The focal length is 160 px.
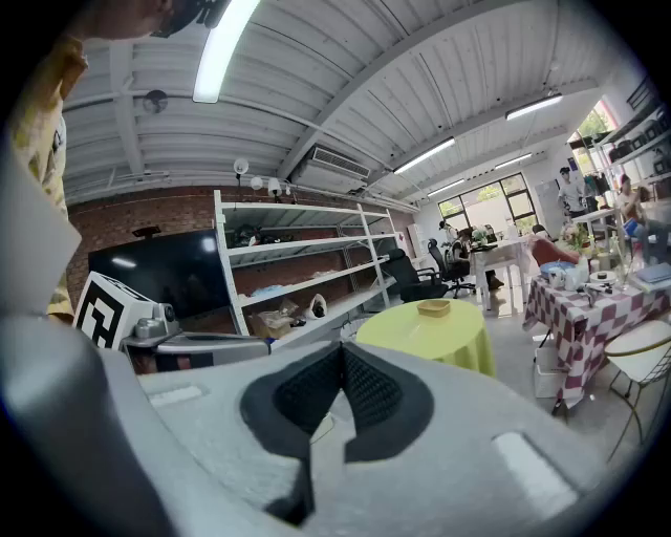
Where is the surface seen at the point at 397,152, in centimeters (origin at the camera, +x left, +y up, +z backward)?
(-119.4, 223.3, -267.8)

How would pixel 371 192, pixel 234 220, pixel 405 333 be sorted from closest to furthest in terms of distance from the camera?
pixel 405 333
pixel 234 220
pixel 371 192

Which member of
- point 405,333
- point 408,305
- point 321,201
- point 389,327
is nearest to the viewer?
point 405,333

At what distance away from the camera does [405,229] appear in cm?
551.4

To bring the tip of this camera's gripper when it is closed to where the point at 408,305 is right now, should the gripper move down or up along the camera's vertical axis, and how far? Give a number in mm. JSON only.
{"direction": "down", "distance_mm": 220}

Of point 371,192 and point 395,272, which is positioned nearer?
point 395,272

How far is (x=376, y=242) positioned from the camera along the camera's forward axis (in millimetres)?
3595

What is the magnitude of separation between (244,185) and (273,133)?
856mm

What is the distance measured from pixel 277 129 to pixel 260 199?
3.325 feet

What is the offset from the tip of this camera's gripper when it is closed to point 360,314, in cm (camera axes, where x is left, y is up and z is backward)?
(-41.3, -86.6, -272.1)

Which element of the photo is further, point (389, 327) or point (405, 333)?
point (389, 327)

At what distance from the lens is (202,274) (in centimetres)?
123.3

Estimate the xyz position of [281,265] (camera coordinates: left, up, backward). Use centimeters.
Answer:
(79.6, -2.3, -215.6)

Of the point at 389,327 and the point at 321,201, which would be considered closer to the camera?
the point at 389,327

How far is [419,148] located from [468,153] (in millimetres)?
1858

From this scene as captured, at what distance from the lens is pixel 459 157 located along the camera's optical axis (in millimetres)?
3070

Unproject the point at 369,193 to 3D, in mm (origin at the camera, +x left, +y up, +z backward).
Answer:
(-745, 1675, -3532)

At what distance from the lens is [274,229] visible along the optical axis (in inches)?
84.21

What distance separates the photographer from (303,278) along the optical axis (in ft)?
7.691

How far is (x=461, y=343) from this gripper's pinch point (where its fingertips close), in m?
0.585

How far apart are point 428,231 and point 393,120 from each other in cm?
484.8

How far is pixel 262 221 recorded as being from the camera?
6.014 ft

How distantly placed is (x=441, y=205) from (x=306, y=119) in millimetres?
5757

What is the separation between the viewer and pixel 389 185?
4107 millimetres

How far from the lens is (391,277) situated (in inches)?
125.61

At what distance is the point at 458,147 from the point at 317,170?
334.8cm

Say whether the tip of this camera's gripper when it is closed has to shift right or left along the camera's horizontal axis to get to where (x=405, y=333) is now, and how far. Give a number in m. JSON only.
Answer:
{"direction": "right", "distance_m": 0.314}
